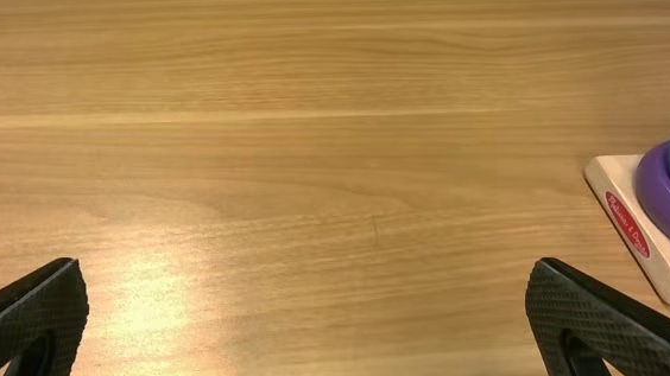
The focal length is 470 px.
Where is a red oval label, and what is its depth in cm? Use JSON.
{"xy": [629, 227], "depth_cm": 24.1}
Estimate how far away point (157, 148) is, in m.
0.283
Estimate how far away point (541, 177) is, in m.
0.278
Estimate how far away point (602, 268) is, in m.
0.234
